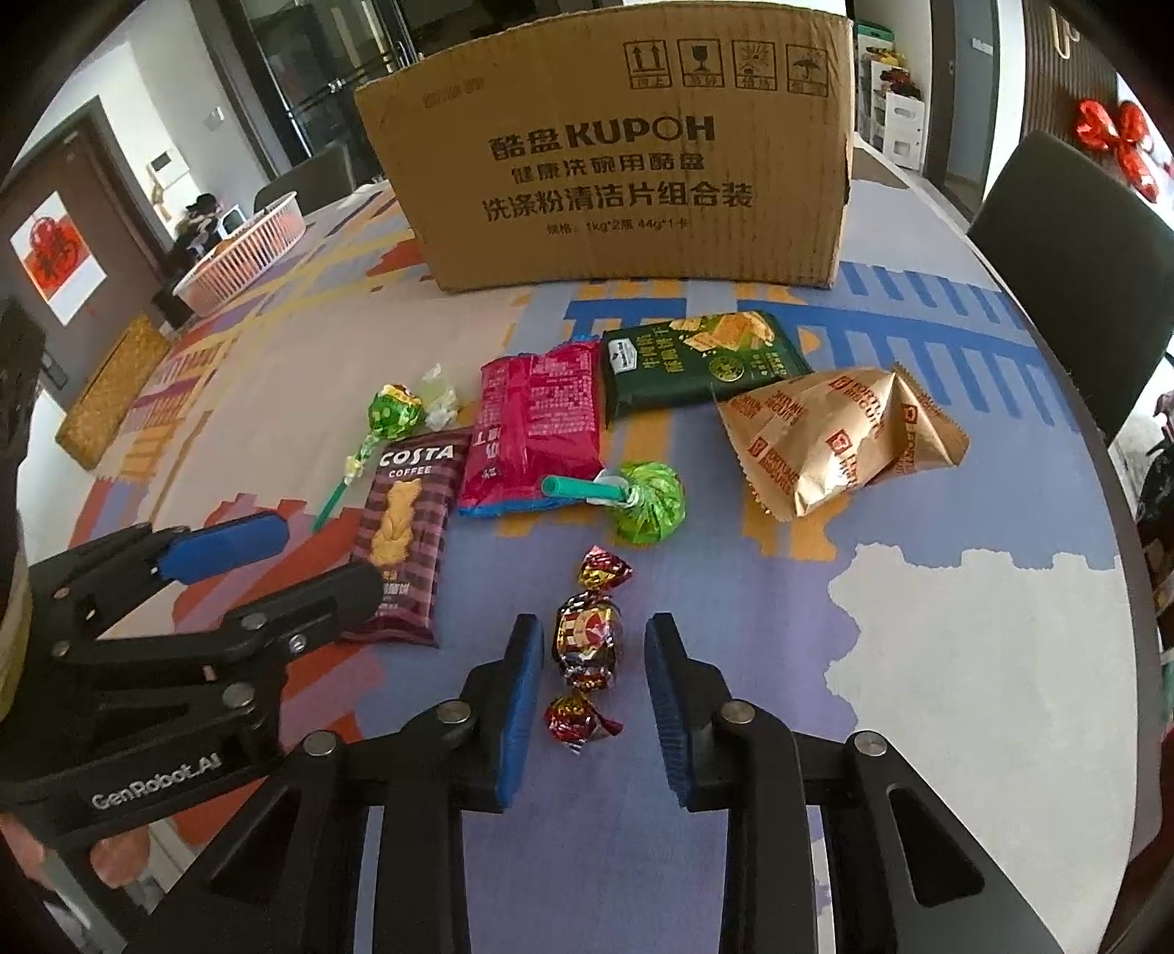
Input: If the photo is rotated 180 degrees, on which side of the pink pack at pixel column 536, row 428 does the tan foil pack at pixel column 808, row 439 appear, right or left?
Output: left
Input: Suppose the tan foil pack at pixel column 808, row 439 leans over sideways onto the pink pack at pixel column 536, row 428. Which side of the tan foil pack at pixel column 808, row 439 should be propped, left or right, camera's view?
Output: left
